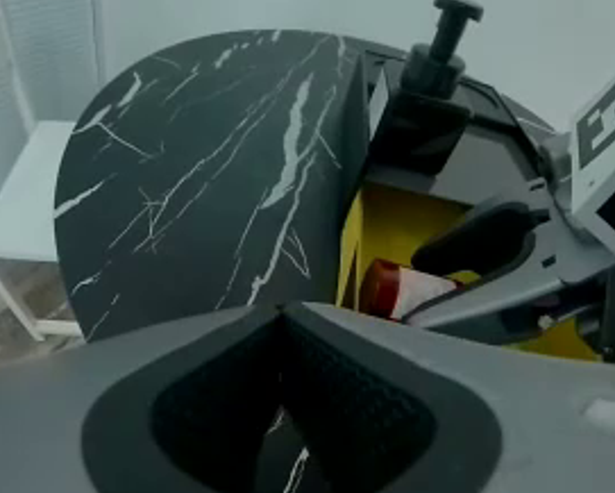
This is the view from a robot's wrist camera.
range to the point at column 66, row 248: 234 mm
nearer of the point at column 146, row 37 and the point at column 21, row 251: The point at column 21, row 251
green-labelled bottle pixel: No green-labelled bottle in view
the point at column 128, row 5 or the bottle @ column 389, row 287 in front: The bottle @ column 389, row 287
